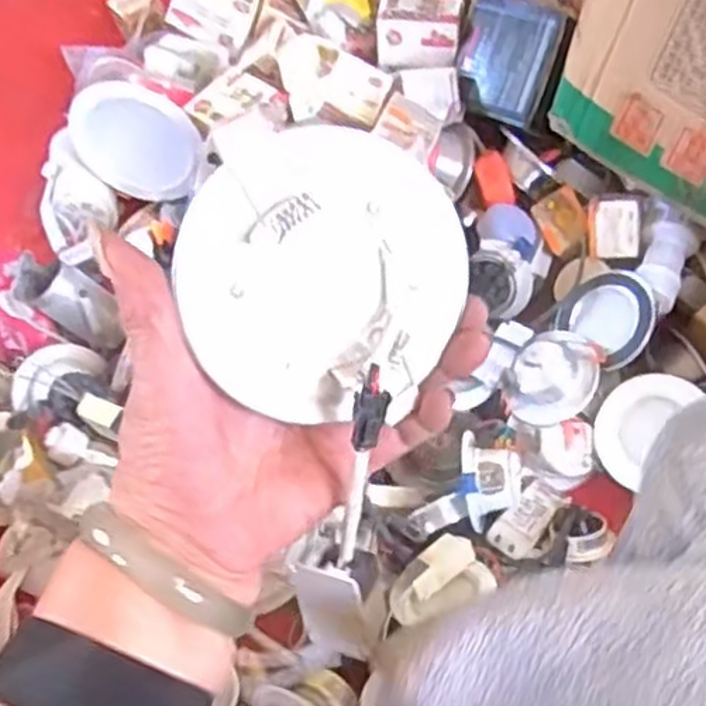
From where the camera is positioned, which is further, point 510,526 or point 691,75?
point 510,526

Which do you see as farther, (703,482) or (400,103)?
(400,103)

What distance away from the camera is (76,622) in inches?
12.71

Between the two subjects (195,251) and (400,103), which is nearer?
(195,251)

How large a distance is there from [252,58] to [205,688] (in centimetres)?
85.7

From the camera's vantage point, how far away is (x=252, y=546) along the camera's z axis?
342mm

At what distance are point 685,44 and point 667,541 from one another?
0.564 meters

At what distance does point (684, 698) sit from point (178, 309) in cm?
20.9

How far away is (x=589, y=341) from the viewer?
0.834 metres

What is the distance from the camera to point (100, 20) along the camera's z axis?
4.323ft

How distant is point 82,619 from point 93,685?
27 millimetres

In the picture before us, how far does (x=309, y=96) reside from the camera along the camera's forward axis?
998mm

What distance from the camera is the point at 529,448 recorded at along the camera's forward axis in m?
0.833

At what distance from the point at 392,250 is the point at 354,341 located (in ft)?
0.113

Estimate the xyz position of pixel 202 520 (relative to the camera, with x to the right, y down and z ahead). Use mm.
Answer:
(-54, 61, 332)

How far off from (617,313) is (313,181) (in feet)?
1.975

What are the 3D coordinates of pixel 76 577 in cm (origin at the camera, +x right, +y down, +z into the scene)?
(-9.7, 8.0, 32.8)

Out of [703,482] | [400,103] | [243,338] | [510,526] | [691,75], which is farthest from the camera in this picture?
[400,103]

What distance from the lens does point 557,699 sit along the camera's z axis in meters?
0.321

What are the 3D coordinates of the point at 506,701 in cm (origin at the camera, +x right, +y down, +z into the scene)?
(5.9, 13.4, 33.4)

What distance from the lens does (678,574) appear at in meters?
0.278

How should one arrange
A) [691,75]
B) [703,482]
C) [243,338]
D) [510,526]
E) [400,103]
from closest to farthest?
[703,482], [243,338], [691,75], [510,526], [400,103]

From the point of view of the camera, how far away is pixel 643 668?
0.945 feet
